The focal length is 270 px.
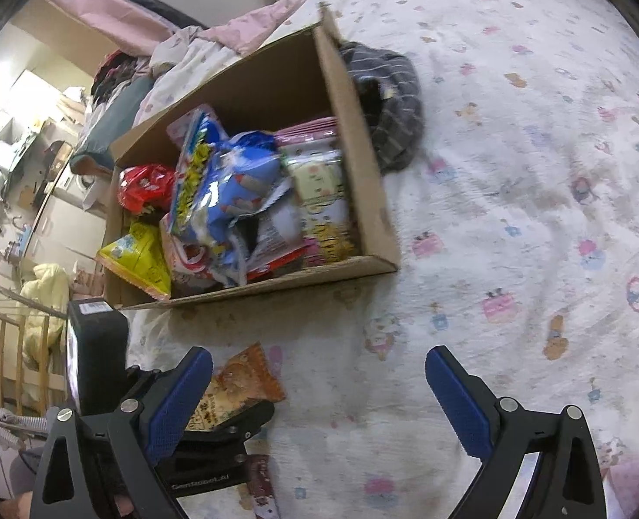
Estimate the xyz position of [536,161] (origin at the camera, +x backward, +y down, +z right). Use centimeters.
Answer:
(-15.1, -8.1, 17.2)

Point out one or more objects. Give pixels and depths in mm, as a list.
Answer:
- box (364, 202): 121 mm
- dark striped cloth (390, 111): 187 mm
- orange packet (242, 376): 200 mm

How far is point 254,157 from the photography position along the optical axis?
5.98 inches

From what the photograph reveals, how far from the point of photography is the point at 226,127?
0.811ft

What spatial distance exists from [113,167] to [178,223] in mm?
477

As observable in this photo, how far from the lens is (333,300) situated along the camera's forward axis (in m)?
0.20

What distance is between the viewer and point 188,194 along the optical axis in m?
0.17

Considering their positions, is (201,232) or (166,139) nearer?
(201,232)

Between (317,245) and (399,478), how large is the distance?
15.8 cm

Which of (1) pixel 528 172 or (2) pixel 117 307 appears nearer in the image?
(1) pixel 528 172

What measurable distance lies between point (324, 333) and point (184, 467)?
135 millimetres

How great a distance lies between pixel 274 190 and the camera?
0.15 meters

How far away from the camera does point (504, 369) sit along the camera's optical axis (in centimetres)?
12.0

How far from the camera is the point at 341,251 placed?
0.499 ft

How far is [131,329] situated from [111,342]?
0.34m

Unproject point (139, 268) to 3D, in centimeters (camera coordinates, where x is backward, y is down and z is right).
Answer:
(-21.1, 0.6, -16.9)

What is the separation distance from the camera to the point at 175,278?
231 mm

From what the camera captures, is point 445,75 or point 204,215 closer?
point 204,215
